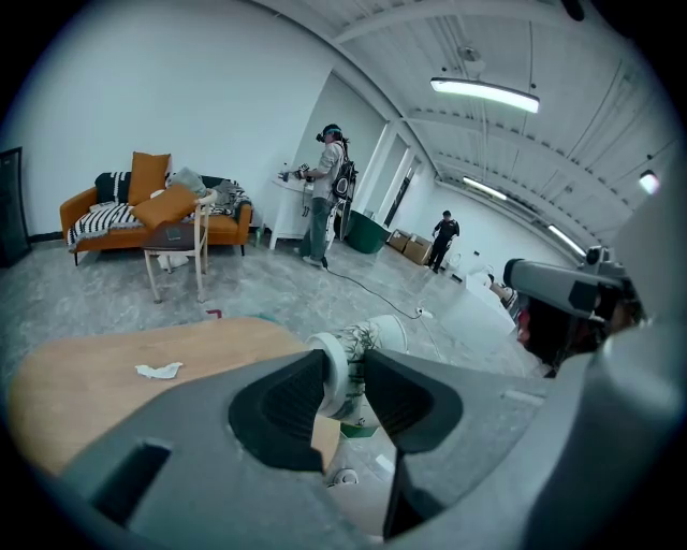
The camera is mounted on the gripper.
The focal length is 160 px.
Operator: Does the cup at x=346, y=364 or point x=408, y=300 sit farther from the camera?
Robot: point x=408, y=300
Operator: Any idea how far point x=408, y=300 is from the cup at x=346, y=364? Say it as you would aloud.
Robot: seven feet
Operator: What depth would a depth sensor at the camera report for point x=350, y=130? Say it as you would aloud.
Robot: seven feet
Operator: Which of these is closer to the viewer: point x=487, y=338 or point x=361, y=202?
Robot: point x=487, y=338
